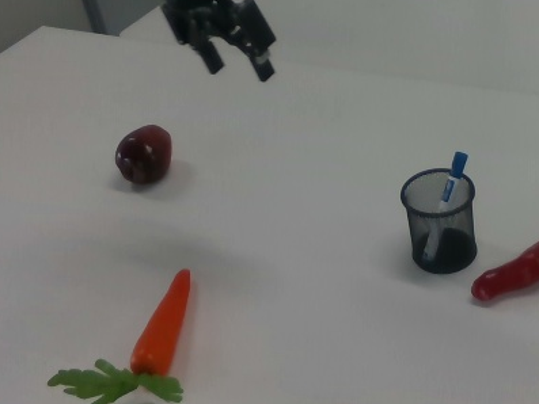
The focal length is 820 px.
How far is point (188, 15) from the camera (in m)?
0.96
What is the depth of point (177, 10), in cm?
90.8
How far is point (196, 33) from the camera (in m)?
0.96
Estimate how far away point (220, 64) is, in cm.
102.3
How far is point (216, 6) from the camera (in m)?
0.91
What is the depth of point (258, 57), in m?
0.94
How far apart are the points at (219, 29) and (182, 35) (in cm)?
9.1
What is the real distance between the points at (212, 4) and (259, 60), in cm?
8.2
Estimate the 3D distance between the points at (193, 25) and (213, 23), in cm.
3.5
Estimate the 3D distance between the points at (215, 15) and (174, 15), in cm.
8.0
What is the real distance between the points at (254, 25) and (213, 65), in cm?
13.3
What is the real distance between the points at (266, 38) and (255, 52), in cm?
1.9
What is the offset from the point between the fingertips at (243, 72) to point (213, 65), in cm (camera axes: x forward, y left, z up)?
2.0, 4.0, 0.9
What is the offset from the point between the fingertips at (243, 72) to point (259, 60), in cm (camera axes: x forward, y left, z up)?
-5.6, -2.7, 1.1
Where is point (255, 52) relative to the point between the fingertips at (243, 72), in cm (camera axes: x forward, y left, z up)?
-7.3, -2.5, 1.9
